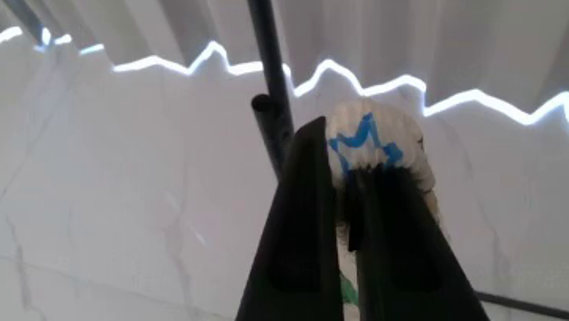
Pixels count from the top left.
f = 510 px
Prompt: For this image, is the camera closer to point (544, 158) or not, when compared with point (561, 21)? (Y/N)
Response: N

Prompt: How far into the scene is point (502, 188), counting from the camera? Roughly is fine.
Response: 1.2 m

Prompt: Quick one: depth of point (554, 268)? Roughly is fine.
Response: 1.2 m

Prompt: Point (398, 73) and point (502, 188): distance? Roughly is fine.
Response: 0.4 m

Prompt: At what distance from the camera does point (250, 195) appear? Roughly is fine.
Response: 1.3 m

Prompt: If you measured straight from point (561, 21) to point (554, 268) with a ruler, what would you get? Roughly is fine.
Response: 0.5 m

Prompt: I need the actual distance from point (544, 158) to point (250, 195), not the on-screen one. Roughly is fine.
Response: 0.7 m

